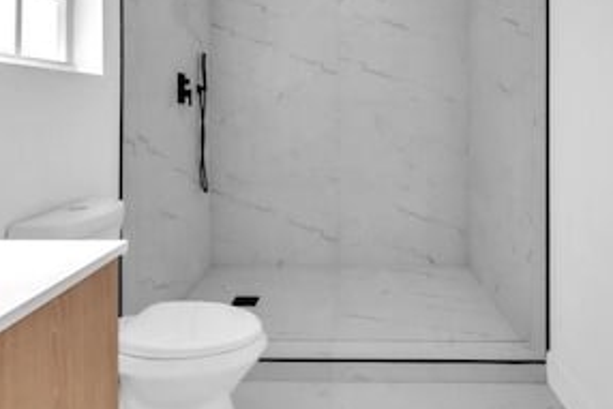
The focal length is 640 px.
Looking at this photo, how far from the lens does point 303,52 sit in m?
4.15

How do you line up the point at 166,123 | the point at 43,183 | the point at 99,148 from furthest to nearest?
the point at 166,123 > the point at 99,148 > the point at 43,183

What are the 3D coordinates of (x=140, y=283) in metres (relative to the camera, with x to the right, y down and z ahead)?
(-0.72, 0.33, 2.92)

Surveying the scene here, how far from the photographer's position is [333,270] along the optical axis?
4.24 meters

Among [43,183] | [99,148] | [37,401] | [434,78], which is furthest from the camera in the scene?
[434,78]

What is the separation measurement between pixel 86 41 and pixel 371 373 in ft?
5.66

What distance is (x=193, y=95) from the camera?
3.80m

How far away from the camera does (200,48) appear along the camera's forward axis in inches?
154

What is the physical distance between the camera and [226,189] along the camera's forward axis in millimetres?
4295

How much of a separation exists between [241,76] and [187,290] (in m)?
1.41

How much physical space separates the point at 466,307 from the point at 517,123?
3.40 ft

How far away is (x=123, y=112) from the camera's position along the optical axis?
2.65m

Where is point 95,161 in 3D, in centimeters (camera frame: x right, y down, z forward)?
(-77, -17, 242)

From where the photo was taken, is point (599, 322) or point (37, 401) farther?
point (599, 322)

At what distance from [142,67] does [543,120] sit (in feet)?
5.79

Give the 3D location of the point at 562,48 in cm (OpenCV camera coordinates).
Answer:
(97, -59, 234)

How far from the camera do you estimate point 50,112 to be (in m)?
2.06

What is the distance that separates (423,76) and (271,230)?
143 centimetres

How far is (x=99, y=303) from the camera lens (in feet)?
4.05

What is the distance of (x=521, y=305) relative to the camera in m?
2.90

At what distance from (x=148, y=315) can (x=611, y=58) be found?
1656 mm

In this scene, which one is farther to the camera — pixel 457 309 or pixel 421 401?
pixel 457 309

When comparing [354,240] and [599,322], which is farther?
[354,240]
